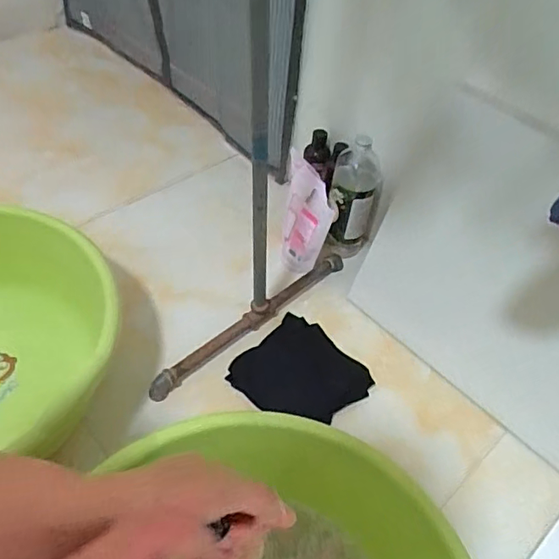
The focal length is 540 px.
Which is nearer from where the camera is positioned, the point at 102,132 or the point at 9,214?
the point at 9,214

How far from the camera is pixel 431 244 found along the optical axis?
84.1 cm

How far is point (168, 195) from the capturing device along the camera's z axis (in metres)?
1.10

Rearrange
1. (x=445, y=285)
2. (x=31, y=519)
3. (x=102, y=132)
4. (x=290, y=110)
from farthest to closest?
(x=102, y=132)
(x=290, y=110)
(x=445, y=285)
(x=31, y=519)

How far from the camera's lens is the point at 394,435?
80.9 cm

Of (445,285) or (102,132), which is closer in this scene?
(445,285)

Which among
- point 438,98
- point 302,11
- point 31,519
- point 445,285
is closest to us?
point 31,519

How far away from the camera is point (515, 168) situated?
0.74 metres

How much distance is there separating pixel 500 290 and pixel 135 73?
1.05 metres

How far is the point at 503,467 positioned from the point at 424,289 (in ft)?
0.96

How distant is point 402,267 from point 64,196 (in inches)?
27.43

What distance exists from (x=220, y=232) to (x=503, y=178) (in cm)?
48.6

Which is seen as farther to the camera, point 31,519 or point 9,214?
point 9,214

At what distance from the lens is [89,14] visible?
151.1 cm

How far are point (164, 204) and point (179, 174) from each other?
0.341ft

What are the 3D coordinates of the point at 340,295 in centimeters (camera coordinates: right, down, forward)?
(11.6, 3.0, 102.8)

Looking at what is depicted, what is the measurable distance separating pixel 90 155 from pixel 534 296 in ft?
3.10

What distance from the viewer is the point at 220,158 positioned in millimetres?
1200

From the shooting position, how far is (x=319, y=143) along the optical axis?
1004mm

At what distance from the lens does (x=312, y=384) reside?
33.12 inches

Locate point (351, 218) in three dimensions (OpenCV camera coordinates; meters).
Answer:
(0.129, -0.109, 0.964)

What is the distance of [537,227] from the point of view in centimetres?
74.9

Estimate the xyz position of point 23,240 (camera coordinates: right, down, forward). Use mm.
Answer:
(-389, -58, 814)
